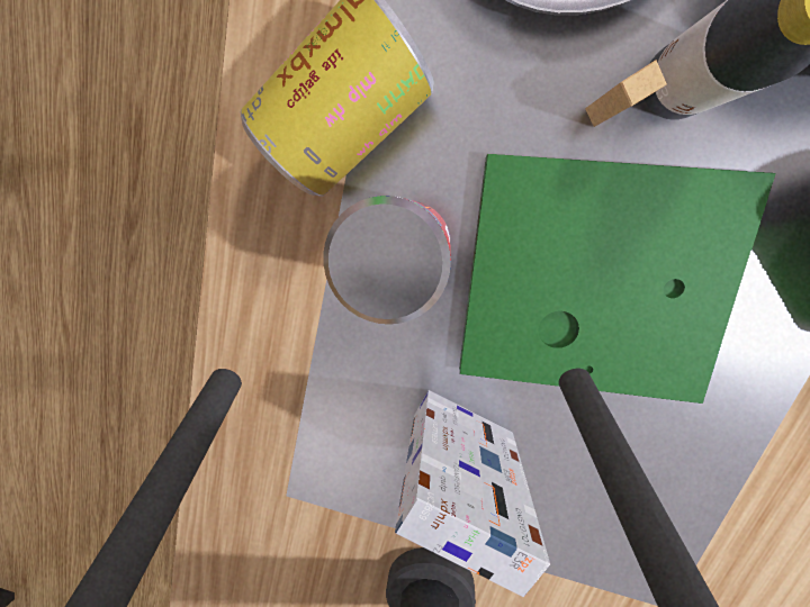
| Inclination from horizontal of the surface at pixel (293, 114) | 1° |
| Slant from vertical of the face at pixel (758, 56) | 29° |
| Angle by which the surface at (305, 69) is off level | 20° |
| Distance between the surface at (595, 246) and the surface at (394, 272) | 6.8 inches |
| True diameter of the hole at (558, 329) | 1.2 inches |
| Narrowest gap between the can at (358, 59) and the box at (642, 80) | 4.2 inches |
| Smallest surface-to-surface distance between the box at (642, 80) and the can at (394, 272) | 4.9 inches |
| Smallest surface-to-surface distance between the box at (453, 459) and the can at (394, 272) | 3.9 inches |
